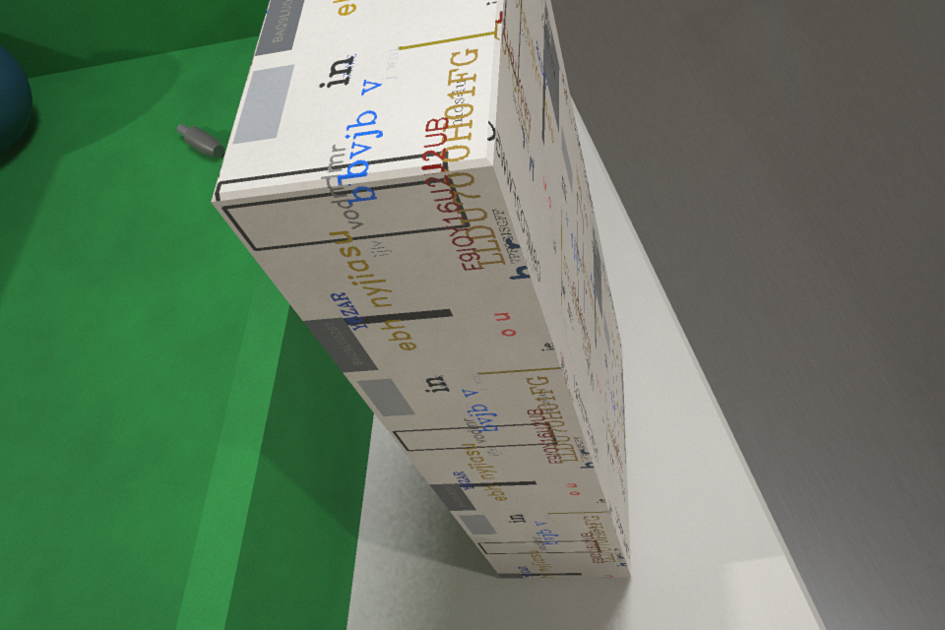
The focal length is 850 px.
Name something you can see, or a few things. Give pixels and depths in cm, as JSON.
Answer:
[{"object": "plug", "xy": [201, 141], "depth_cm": 41.1}]

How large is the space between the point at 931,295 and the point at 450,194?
1.332m

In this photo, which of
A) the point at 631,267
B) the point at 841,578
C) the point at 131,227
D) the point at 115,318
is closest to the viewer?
the point at 631,267

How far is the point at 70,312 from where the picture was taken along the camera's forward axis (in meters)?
0.383

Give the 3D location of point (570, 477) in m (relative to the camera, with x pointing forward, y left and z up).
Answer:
(0.197, -0.023, -0.038)

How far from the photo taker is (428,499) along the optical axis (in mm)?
293

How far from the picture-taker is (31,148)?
459 mm

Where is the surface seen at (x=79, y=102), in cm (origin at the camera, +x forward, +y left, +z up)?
(47.1, 21.8, 11.7)

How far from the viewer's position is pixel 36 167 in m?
0.448

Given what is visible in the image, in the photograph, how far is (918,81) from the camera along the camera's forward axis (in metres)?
1.479

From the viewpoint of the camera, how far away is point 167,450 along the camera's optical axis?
32.8 cm

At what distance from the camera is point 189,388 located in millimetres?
342

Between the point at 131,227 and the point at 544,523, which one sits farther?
the point at 131,227

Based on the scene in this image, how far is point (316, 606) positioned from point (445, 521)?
0.172ft

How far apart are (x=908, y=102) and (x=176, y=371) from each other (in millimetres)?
1463

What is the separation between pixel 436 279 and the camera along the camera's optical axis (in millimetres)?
132

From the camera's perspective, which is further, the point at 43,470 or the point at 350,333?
the point at 43,470

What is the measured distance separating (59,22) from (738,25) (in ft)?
4.824
